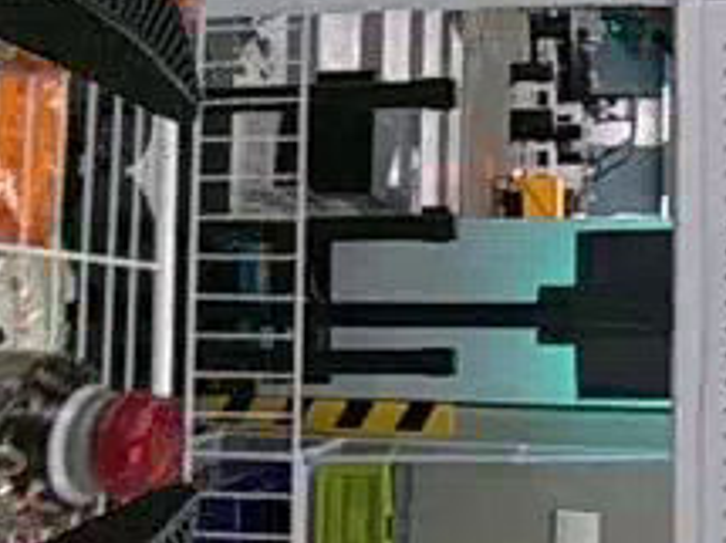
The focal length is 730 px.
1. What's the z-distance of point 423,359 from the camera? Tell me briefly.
The estimated depth of point 423,359 from the camera is 1.577 m.
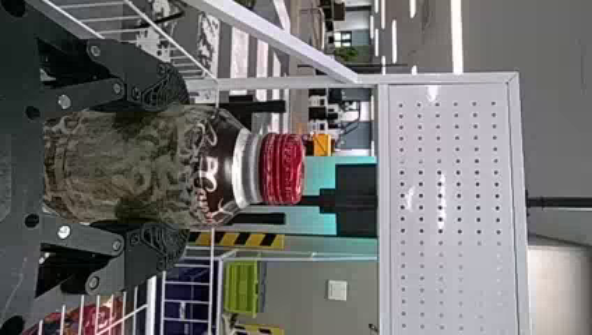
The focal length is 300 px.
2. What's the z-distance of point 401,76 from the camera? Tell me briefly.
The estimated depth of point 401,76 from the camera is 0.431 m.
